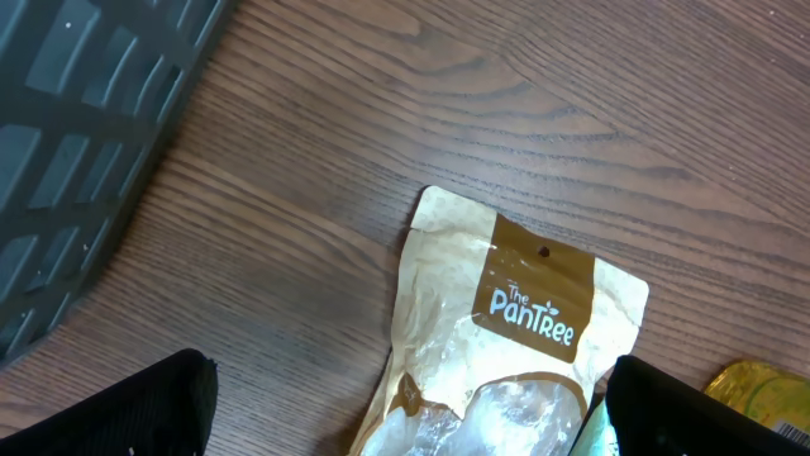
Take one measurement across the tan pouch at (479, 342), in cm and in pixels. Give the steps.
Actual span ≈ 12.5 cm
Edges: (393, 320), (602, 375)
Span in pixels = √((602 − 393)² + (375 − 320)²) = 216 px
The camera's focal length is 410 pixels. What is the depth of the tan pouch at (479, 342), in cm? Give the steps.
Distance from the camera = focal length × actual span ÷ span in pixels = 410 × 12.5 ÷ 216 = 23.7 cm
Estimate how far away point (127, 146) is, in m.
0.175
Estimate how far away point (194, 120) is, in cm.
22.1
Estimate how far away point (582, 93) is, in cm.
24.0
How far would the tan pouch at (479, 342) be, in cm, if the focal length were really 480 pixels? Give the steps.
Distance from the camera = focal length × actual span ÷ span in pixels = 480 × 12.5 ÷ 216 = 27.8 cm
